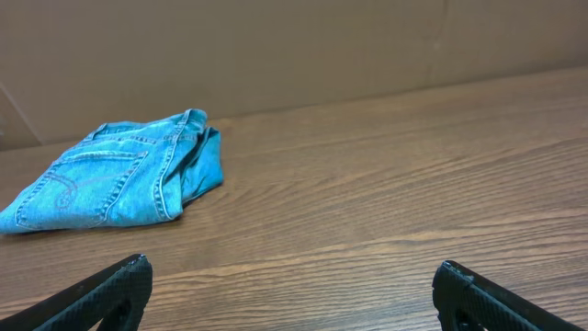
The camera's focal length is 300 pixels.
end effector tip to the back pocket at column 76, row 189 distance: 39 cm
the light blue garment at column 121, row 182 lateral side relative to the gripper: Left
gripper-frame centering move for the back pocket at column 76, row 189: Left by 27 cm, down by 12 cm
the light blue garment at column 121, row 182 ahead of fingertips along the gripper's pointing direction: 26 cm
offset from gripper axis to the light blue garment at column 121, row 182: Left by 22 cm, down by 11 cm
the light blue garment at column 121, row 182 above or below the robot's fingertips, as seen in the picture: Above
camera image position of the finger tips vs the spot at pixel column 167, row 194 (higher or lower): Lower
